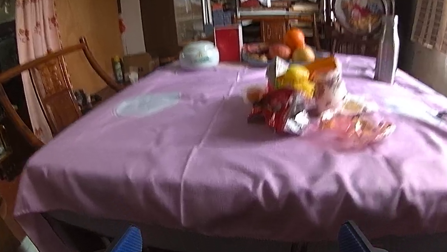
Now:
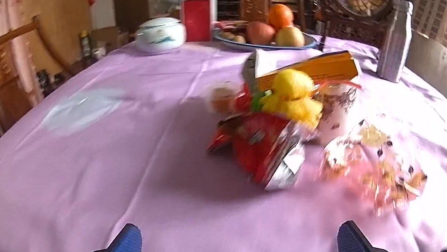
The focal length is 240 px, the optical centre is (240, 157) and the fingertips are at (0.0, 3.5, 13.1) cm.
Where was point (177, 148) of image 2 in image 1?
[226, 120]
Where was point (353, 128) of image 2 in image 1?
[339, 102]
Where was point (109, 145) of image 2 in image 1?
[177, 121]
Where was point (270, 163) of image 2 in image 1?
[285, 116]
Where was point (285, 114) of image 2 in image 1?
[292, 89]
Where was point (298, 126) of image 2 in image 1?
[300, 95]
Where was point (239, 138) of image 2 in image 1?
[267, 111]
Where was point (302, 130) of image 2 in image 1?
[304, 99]
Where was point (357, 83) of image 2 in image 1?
[338, 72]
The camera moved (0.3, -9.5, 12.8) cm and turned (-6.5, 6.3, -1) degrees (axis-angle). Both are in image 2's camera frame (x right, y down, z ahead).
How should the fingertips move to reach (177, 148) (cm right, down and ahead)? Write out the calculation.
In image 1: (226, 120)
Lens distortion: small
Without the rotation = (226, 120) rotated by (6.5, -6.3, 1) degrees = (199, 90)
Shift in y = 90 - 148 = -58 px
Pixels from centre = 90 - 157 = -67 px
Depth = (focal length * move down - pixels from centre * move ahead) / shift = (240 * (-9.5) - (-67) * 12.8) / (-58) = (-2280 - (-857.6)) / (-58) = -1422.4 / (-58) = 24.5 cm
Right of the camera ≈ -6.6 cm
Down from the camera ≈ -1.0 cm
Offset = (right, down, depth) - fingertips = (-6.6, -1.0, 24.5) - (0.0, 3.5, 13.1) = (-6.6, -4.5, 11.4) cm
If I closed now, would that point be between the fingertips? no
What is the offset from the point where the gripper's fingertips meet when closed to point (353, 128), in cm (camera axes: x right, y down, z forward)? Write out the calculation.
In image 1: (339, 102)
Lens distortion: too large to triangulate
Depth by eye ≈ 22.6 cm
Right of the camera ≈ 11.6 cm
Down from the camera ≈ -3.0 cm
Offset = (right, down, depth) - fingertips = (11.6, -3.0, 22.6) - (0.0, 3.5, 13.1) = (11.6, -6.5, 9.5) cm
If I closed now, would that point be between the fingertips? no
